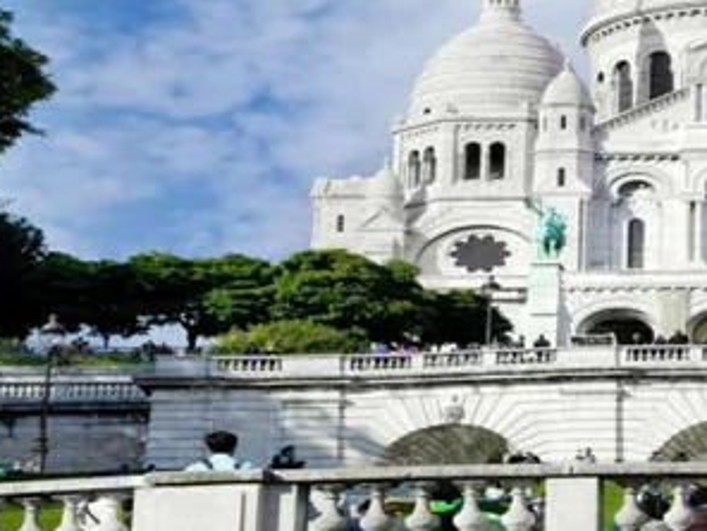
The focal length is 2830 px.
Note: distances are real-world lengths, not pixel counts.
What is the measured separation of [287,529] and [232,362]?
155 ft

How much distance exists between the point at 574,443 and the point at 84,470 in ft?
33.5

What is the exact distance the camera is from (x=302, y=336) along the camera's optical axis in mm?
74578

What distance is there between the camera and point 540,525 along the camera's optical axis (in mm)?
14898

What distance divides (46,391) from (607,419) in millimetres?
11551

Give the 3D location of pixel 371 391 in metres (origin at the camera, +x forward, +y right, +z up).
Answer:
(60.38, 0.40, -2.64)

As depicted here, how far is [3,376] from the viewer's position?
6350cm

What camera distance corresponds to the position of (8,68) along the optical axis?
3579 centimetres

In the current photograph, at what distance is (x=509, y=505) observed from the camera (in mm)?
14860

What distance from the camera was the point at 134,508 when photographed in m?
15.3

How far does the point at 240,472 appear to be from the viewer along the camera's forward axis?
1510 cm

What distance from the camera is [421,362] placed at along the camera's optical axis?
2397 inches

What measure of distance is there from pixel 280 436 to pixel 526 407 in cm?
546

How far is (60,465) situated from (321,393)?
225 inches

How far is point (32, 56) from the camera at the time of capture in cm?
3670

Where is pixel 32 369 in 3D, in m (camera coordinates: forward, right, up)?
(65.85, -7.20, -2.33)

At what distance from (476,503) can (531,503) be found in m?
0.31

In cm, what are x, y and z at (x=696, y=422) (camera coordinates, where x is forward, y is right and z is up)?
(5830, 705, -325)
